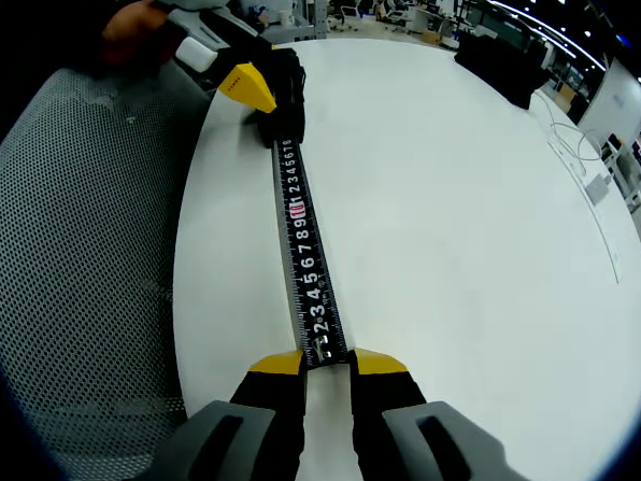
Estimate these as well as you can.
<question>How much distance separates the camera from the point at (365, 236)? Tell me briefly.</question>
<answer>Maybe 16.0 centimetres.</answer>
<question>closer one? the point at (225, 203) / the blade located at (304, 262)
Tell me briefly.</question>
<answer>I'd say the blade located at (304, 262).</answer>
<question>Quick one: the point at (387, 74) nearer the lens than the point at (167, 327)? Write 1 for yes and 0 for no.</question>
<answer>0</answer>
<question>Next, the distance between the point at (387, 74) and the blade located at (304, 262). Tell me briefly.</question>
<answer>It comes to 33.9 centimetres.</answer>
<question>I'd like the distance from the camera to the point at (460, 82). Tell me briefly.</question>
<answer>Roughly 30.2 centimetres from the viewpoint.</answer>
